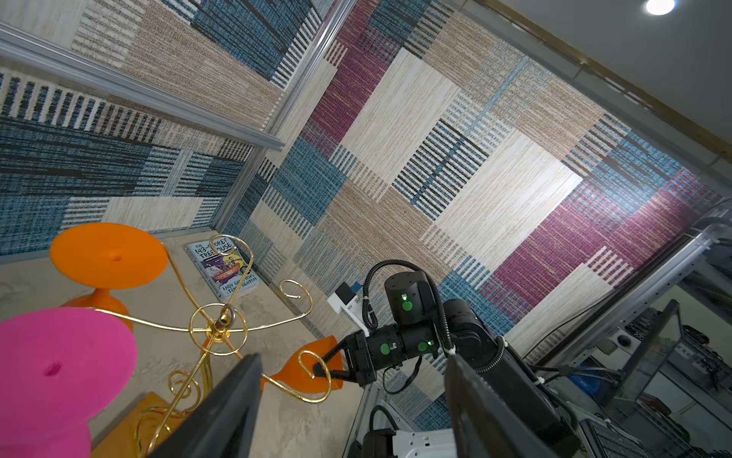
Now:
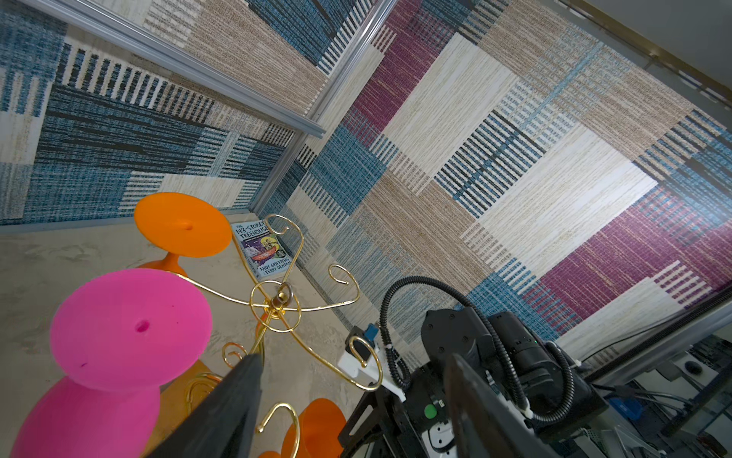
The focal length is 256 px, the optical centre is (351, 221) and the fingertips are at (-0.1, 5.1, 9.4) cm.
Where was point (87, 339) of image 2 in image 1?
out of view
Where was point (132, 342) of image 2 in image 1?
[41, 387]
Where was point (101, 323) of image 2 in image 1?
[2, 373]
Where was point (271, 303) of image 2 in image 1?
[214, 326]
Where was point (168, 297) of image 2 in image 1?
[84, 336]
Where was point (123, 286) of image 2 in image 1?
[31, 330]
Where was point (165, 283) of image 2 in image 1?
[80, 322]
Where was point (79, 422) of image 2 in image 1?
out of view
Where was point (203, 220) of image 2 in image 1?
[134, 249]
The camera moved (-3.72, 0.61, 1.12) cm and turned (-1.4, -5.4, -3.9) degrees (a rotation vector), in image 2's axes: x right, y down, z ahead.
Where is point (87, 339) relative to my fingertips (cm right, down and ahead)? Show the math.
Match in image 1: out of view, so can't triangulate
Depth by eye ≈ 13.3 cm
Right of the camera ≈ -13.7 cm
Down from the camera ≈ 5.8 cm
From the fingertips = (right, down, depth) − fingertips = (-13.7, 5.8, 13.3) − (-0.1, 5.1, 9.4) = (-13.6, 0.7, 3.9) cm
If I closed now, would that point be between the fingertips? no
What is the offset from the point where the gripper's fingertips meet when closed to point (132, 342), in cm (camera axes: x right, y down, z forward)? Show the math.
Match in image 1: (41, 387)
Lens distortion: small
Corrected for the turn = (41, 387) rotated by (1.4, 5.4, 3.9) degrees = (89, 344)
Parallax in x = 89 − 132 = -43 px
Pixels from centre = 89 − 351 = -262 px
Depth = (focal length × move right − pixels from centre × move ahead) ÷ parallax = (256 × (-3.72) − (-262) × 1.12) ÷ (-43) = (-952.32 − (-293.44)) ÷ (-43) = -658.88 ÷ (-43) = 15.3 cm
Right of the camera ≈ -13.0 cm
Down from the camera ≈ 6.8 cm
From the fingertips = (right, down, depth) − fingertips = (-13.0, 6.8, 15.3) − (-0.1, 5.1, 9.4) = (-12.9, 1.7, 5.9) cm
If I closed now, would that point be between the fingertips? no
